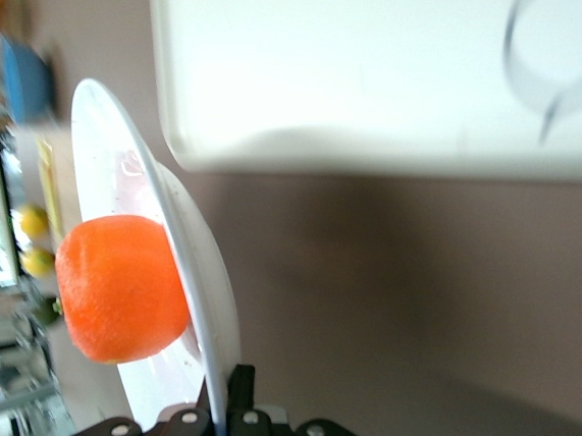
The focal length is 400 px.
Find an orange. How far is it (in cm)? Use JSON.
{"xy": [123, 300], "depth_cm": 16.1}
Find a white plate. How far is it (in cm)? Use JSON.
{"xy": [120, 178], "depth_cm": 22.4}
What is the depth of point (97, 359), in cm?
17.3
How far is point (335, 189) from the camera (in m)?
0.205
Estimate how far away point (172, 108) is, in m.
0.323
